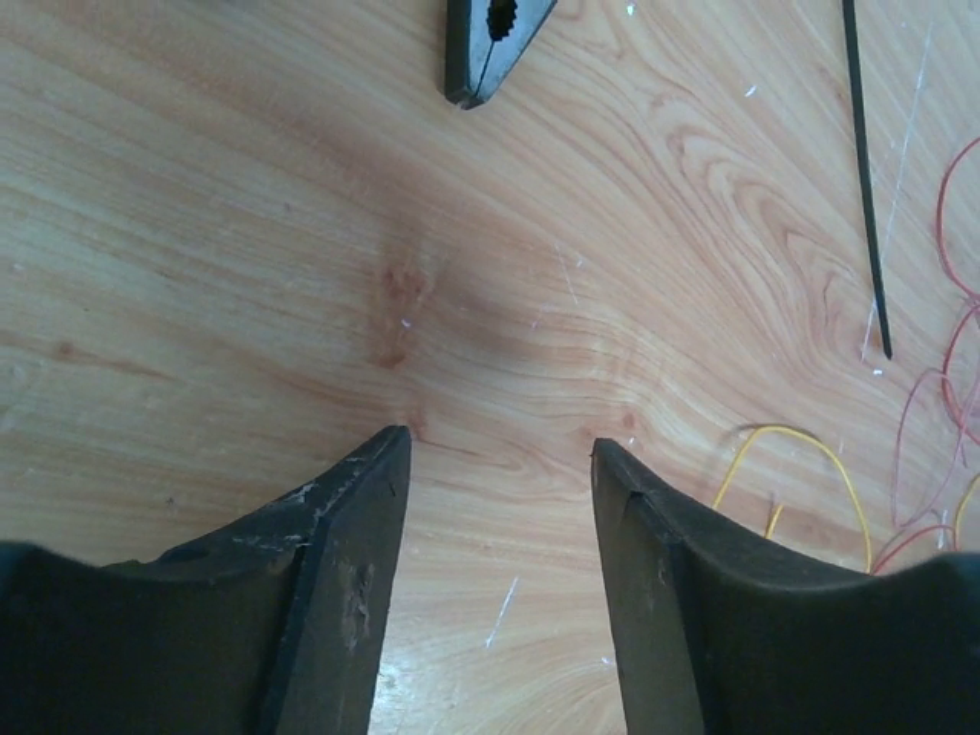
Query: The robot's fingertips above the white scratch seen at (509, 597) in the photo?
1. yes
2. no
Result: 1.
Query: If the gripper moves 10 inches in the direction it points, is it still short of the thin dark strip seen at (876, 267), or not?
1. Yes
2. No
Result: 2.
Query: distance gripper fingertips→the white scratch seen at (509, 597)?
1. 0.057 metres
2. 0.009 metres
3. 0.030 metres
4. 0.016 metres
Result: 1.
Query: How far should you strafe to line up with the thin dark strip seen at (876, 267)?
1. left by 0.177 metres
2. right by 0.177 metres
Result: 2.
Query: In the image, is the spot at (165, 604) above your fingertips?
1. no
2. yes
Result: 1.
